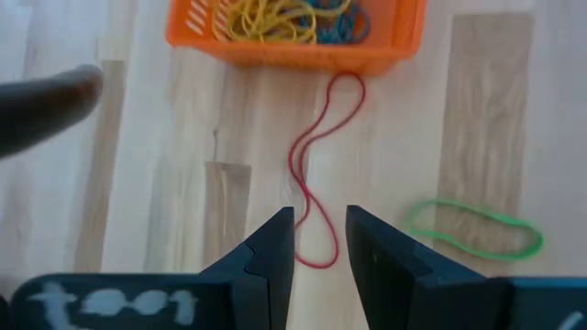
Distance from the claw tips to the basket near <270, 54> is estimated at 12.4 cm.
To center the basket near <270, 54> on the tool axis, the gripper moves 2.7 cm to the left and 5.9 cm up.
